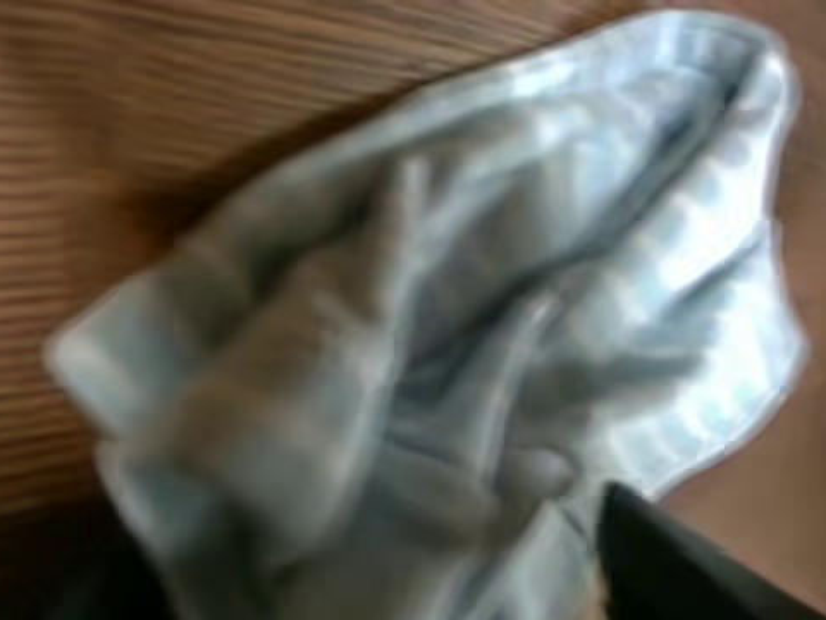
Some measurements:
Input: How much do the fingers need to go left or right to get in line with the garment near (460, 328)?
Output: 1.4 centimeters right
Input: What distance is the garment from the camera at?
a: 7.5 centimeters b: 17.8 centimeters c: 11.6 centimeters d: 27.4 centimeters
Output: c
Input: Up or down, going by the wrist camera, to point the end effector at the garment?
a: down b: up
Output: b
